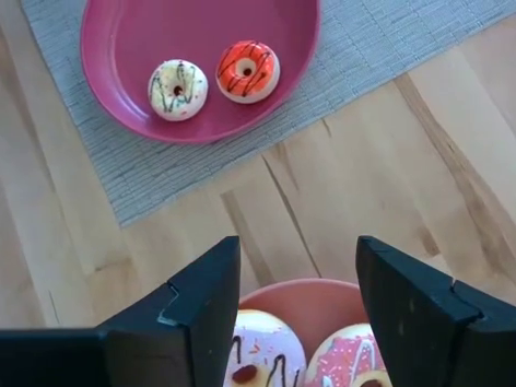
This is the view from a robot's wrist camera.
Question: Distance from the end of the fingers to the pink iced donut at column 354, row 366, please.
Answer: roughly 13.9 centimetres

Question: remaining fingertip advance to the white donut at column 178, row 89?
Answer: roughly 20.4 centimetres

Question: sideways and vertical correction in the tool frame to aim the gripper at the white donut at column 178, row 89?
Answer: left by 8.6 centimetres, then up by 3.7 centimetres

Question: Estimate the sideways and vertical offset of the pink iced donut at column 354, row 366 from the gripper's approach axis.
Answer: right by 4.0 centimetres, then down by 11.5 centimetres

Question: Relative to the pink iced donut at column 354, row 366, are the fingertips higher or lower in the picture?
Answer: higher

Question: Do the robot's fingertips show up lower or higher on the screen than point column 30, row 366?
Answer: higher

